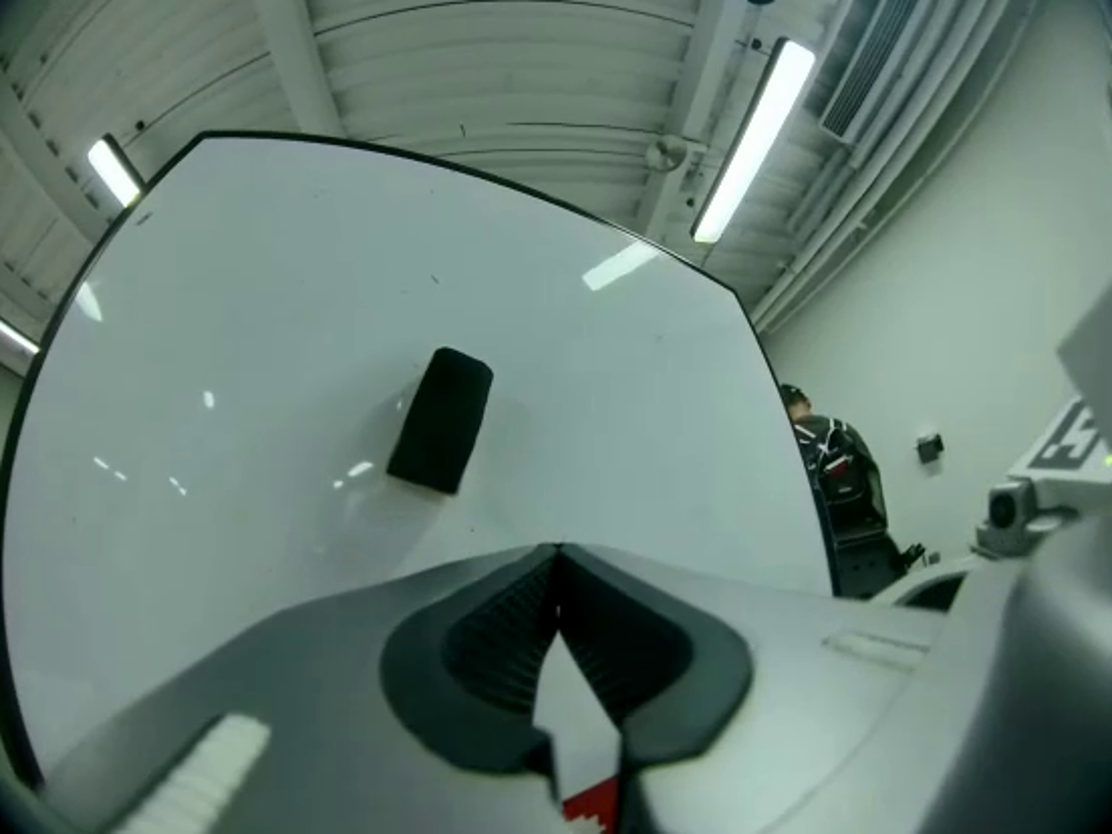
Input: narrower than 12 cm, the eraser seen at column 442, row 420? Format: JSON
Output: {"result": true}
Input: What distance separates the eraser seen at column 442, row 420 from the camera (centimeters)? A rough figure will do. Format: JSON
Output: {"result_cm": 21}
